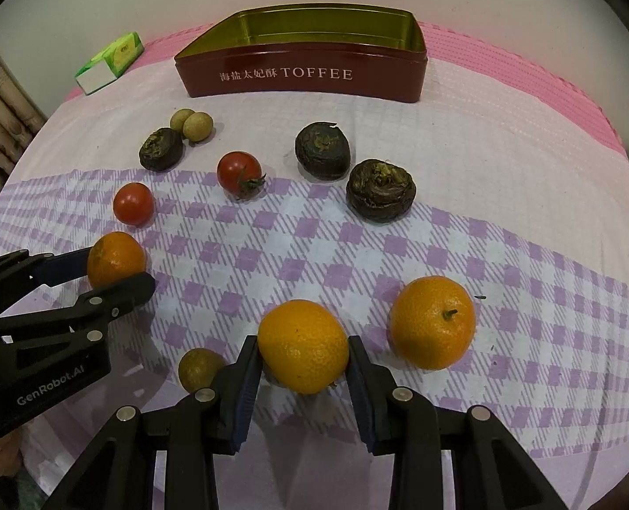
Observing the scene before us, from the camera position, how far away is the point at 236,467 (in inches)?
4.03

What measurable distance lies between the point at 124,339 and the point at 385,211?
0.568 feet

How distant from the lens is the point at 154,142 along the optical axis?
0.169 m

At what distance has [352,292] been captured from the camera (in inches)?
5.33

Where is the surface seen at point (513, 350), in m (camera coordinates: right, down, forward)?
(0.113, 0.051, 0.116)

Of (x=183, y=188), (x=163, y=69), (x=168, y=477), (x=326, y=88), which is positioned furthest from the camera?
(x=163, y=69)

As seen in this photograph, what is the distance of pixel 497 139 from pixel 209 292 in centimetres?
25.3

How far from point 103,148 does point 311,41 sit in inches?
9.53

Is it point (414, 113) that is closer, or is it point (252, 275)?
point (252, 275)

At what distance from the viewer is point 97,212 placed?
0.585 ft

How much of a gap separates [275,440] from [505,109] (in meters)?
0.343

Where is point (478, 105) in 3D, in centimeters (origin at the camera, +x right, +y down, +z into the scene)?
(16.2, -14.9, 20.1)

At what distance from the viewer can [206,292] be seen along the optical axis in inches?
5.60

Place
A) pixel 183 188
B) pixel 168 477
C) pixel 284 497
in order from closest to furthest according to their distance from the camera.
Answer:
pixel 168 477
pixel 284 497
pixel 183 188

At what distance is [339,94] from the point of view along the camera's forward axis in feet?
0.681

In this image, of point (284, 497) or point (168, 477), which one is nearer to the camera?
point (168, 477)

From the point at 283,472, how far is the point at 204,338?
8.3 cm

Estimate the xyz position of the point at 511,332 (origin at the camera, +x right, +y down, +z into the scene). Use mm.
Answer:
(113, 41, 120)

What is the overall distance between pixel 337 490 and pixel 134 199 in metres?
0.209

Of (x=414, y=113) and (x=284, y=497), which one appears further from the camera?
(x=414, y=113)

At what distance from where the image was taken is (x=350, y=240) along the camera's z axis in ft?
0.484

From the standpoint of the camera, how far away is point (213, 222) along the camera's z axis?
16.0cm

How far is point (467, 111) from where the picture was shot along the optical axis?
0.643 ft
